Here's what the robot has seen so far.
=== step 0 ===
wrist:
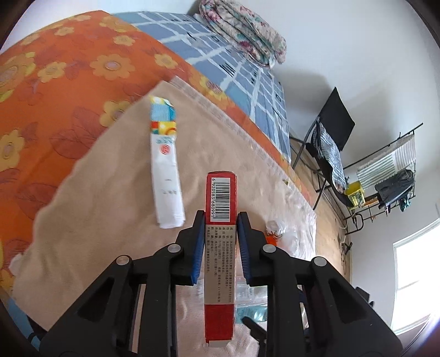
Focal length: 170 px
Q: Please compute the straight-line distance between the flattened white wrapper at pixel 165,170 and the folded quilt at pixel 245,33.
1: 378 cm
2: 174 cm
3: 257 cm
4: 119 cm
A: 4: 119 cm
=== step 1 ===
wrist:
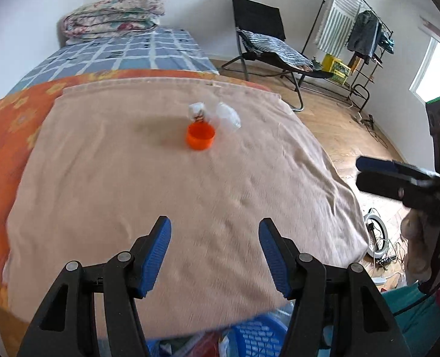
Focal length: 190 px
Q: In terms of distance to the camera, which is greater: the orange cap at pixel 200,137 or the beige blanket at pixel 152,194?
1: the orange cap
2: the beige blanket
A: 1: the orange cap
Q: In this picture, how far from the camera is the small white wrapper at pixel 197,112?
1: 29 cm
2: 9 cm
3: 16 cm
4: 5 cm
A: 1: 29 cm
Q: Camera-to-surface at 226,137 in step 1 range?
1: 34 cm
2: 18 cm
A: 1: 34 cm
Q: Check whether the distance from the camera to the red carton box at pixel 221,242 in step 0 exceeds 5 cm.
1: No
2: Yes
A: 2: Yes
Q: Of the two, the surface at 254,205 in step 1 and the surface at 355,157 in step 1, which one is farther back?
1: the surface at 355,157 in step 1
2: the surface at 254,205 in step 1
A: 1: the surface at 355,157 in step 1
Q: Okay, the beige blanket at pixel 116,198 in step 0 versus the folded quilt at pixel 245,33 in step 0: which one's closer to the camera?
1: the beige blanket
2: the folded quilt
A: 1: the beige blanket
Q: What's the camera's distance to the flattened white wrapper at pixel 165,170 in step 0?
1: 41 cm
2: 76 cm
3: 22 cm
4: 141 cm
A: 3: 22 cm
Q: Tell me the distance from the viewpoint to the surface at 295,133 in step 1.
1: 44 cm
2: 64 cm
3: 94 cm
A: 1: 44 cm
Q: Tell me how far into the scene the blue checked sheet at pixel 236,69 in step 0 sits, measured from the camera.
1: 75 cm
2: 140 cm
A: 1: 75 cm
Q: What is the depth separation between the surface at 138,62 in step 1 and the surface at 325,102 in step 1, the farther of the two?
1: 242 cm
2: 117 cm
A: 2: 117 cm
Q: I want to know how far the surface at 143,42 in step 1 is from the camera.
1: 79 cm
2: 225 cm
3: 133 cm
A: 1: 79 cm
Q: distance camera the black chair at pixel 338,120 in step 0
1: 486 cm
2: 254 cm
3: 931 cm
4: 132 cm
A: 4: 132 cm
